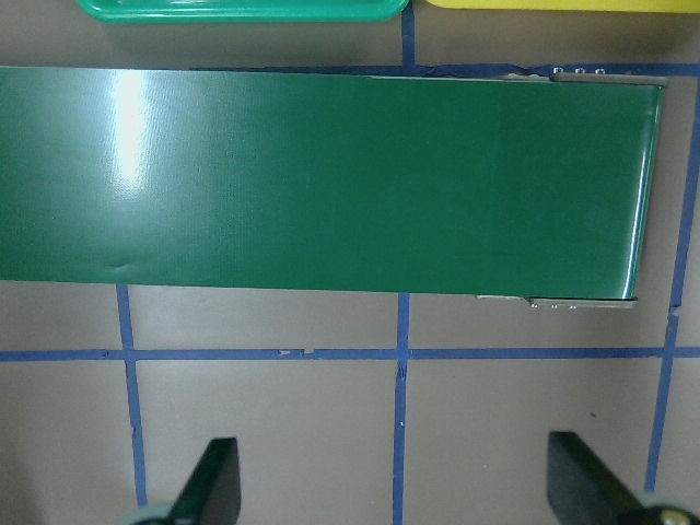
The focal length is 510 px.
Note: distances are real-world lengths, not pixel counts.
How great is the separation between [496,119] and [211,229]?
0.697ft

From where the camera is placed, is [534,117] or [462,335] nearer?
[534,117]

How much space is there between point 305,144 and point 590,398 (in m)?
0.342

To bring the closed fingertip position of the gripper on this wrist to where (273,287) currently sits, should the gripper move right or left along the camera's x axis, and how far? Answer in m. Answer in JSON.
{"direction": "left", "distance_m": 0.069}

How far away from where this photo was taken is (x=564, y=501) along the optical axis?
0.134m

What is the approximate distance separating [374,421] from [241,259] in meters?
0.207

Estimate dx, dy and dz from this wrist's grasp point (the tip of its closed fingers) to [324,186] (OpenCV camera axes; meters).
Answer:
(-0.031, -0.111, 0.198)

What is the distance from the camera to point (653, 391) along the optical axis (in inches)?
18.20

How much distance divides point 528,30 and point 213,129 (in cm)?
25.4

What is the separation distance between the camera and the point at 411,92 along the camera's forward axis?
0.343 meters

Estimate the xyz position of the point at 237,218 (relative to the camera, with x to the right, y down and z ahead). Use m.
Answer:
(-0.082, -0.032, 0.363)

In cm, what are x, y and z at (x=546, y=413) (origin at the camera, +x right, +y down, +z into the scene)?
(17.8, 13.9, 46.8)

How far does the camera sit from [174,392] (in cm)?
46.6

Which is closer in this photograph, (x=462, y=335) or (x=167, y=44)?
(x=167, y=44)

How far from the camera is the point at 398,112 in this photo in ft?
1.135

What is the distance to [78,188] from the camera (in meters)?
0.360

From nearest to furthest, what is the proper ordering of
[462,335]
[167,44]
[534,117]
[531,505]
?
[534,117] < [167,44] < [462,335] < [531,505]

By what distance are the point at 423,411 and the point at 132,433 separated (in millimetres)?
273

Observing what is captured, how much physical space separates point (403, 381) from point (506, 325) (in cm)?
10.5

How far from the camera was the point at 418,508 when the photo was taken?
49.0cm

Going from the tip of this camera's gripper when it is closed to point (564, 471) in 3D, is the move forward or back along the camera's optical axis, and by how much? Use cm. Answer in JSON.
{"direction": "back", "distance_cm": 2.7}

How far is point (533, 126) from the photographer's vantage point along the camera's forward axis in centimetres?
34.7

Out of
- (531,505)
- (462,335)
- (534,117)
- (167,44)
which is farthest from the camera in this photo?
(531,505)

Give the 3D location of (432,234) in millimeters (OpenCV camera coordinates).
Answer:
(57, -20, 363)

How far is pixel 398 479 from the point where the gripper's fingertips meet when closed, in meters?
0.357

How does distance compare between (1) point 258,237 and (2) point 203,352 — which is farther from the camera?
(2) point 203,352

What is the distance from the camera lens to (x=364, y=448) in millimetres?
477
